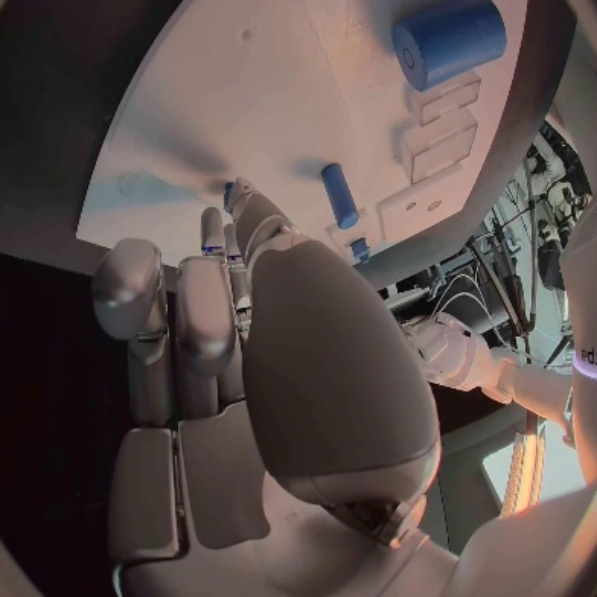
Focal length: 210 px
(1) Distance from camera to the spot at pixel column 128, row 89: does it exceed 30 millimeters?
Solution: yes
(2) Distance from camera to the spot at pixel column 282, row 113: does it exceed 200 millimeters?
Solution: no
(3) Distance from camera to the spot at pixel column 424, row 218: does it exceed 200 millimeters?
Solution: yes
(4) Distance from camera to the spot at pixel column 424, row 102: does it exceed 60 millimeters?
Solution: yes
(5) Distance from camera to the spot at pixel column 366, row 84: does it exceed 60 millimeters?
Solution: yes
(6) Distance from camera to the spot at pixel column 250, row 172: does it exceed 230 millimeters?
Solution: no
